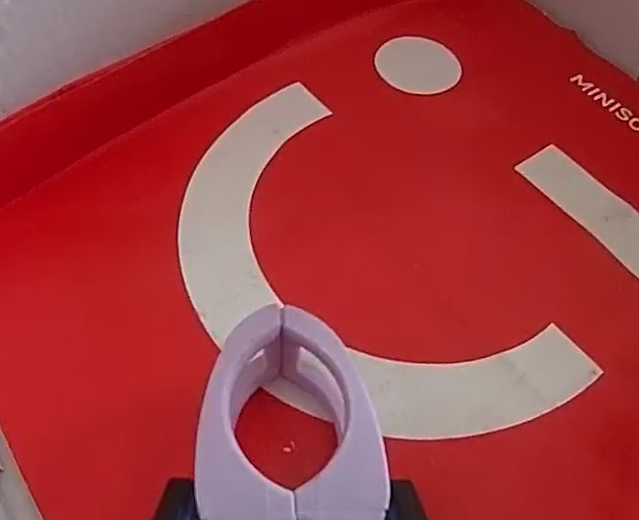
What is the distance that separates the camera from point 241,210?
17.6cm

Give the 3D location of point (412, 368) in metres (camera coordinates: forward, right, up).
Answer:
(0.147, 0.023, -0.027)

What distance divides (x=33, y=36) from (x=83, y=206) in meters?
0.06

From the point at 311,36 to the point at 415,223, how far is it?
0.301 feet

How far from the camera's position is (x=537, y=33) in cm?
23.4

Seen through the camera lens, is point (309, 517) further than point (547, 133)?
No

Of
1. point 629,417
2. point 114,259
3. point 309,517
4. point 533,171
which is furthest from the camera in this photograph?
point 533,171

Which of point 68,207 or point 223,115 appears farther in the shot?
point 223,115

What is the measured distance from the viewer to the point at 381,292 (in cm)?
16.1

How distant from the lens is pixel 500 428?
137 mm

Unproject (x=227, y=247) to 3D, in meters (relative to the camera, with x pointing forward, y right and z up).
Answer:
(0.168, -0.026, 0.004)

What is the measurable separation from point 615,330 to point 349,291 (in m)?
0.08

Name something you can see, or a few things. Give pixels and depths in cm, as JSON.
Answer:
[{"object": "red mat", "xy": [426, 293], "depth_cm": 16.1}, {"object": "clip", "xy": [289, 519], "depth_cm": 10.4}]

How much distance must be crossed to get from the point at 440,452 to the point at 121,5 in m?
0.16

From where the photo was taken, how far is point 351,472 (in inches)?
4.32

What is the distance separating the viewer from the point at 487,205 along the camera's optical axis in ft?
0.59

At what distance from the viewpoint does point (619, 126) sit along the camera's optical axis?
0.666 feet

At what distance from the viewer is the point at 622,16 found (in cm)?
21.4
